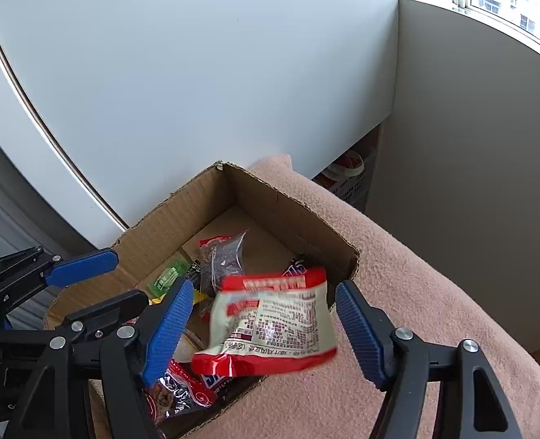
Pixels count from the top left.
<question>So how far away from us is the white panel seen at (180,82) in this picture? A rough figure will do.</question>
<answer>21 cm</answer>
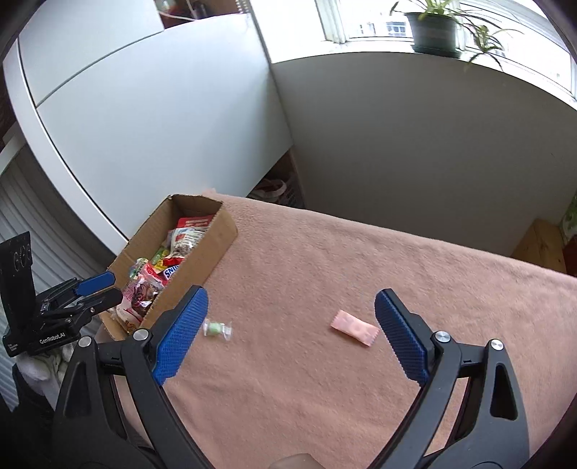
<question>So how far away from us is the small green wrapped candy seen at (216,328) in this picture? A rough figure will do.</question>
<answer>24 cm</answer>
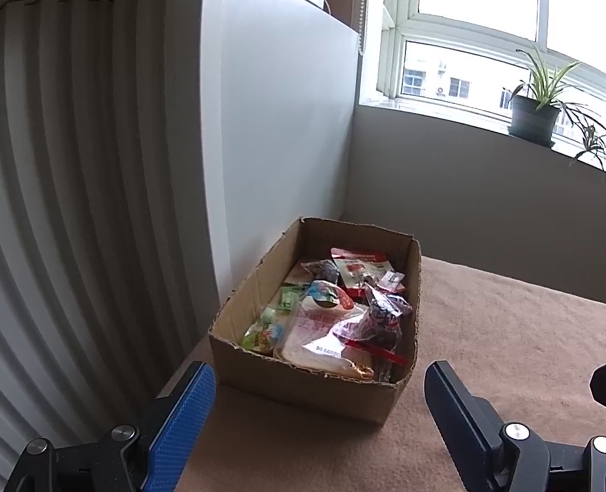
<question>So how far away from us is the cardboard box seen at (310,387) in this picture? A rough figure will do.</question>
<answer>24 cm</answer>
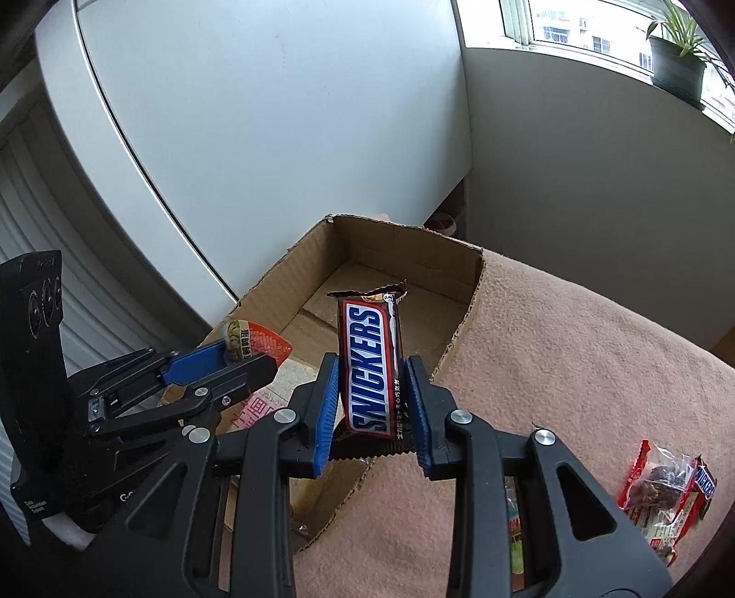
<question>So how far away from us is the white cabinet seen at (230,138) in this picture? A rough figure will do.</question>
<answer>21 cm</answer>
